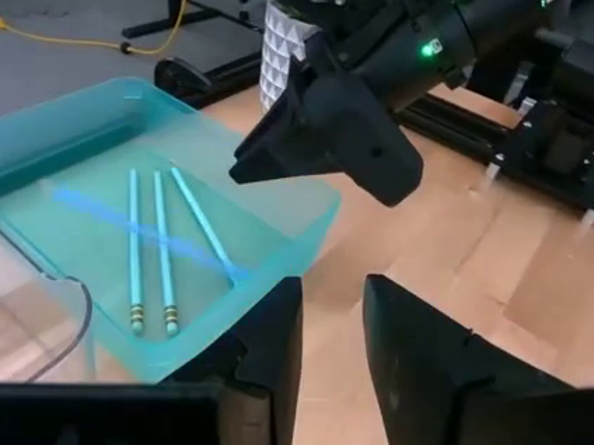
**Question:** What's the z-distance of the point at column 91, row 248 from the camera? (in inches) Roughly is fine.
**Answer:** Approx. 14 in.

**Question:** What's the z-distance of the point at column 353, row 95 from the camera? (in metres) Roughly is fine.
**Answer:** Approx. 0.20 m.

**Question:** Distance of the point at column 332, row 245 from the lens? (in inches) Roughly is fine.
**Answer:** Approx. 16 in.

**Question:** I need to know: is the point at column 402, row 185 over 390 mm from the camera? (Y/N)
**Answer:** N.

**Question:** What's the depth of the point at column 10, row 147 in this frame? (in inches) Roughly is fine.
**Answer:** Approx. 14 in.

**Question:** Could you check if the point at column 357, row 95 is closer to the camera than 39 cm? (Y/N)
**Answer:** Y.

